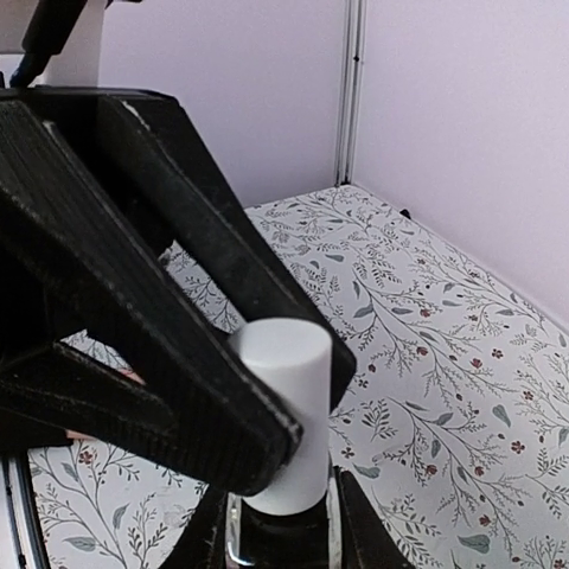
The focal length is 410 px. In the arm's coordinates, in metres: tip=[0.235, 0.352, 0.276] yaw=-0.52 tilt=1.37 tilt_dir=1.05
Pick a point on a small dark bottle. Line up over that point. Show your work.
Small dark bottle: at (275, 544)
Going straight down, the gripper lands at: (283, 489)
Error right in the image ≈ -0.002 m
Error up in the image ≈ -0.021 m
Image right, in the arm's axes = (cos(yaw), sin(yaw)) = (cos(-0.52), sin(-0.52)) = (0.868, -0.497)
Image up, in the arm's axes = (-sin(yaw), cos(yaw)) = (0.497, 0.868)
Move = error right × image right + error up × image up = -0.002 × (0.868, -0.497) + (-0.021) × (0.497, 0.868) = (-0.012, -0.017) m
New position = tip + move = (0.235, 0.352) + (-0.012, -0.017) = (0.223, 0.335) m
Distance to move = √((-0.012)² + (-0.017)²) = 0.021 m
Already lined up (within 0.02 m)? 0.021 ≥ 0.02, so no
